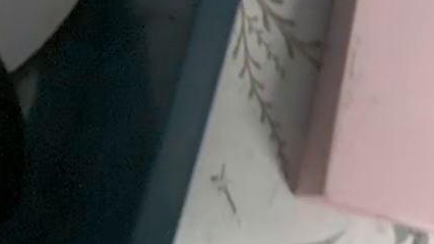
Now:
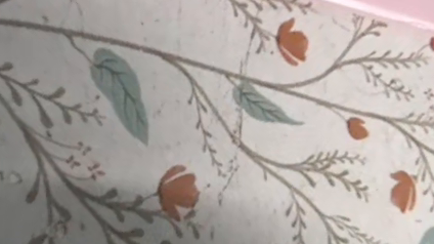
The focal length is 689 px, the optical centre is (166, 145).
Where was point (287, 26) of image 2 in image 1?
out of view
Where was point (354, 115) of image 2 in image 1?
out of view
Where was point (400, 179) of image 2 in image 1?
out of view
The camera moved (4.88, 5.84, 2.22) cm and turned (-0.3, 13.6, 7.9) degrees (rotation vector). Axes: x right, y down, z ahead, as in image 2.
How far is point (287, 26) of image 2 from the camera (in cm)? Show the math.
Same point in image 1: out of view, so can't triangulate
Depth by eye ≈ 19.0 cm
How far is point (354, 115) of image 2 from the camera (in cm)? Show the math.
Same point in image 1: out of view, so can't triangulate
Depth by eye ≈ 19.9 cm
